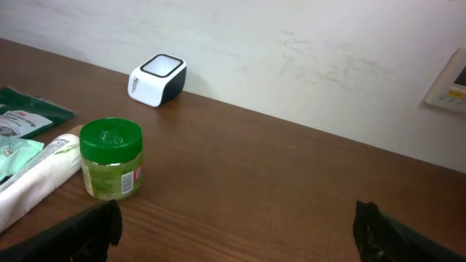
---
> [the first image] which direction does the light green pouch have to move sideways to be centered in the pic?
right
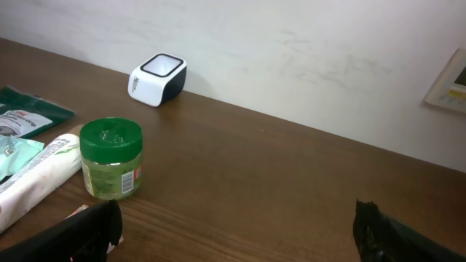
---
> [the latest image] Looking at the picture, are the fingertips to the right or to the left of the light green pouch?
right
